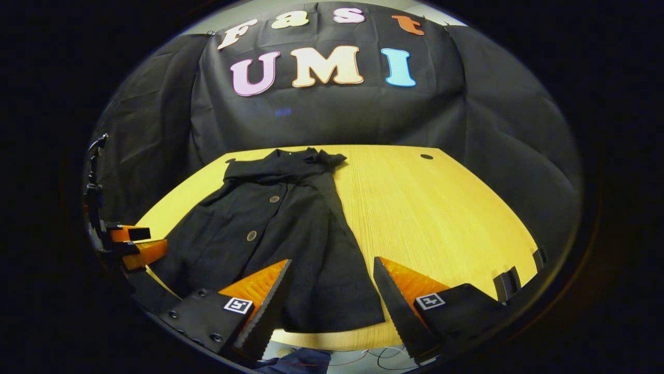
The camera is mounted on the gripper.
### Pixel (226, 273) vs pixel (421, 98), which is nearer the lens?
pixel (226, 273)

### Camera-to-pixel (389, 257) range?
0.222m

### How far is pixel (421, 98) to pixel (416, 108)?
0.074m

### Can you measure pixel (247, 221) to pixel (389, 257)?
0.253m

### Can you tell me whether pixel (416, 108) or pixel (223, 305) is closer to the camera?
pixel (223, 305)

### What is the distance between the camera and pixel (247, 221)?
0.294m

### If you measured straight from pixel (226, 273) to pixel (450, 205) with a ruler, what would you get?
0.437m

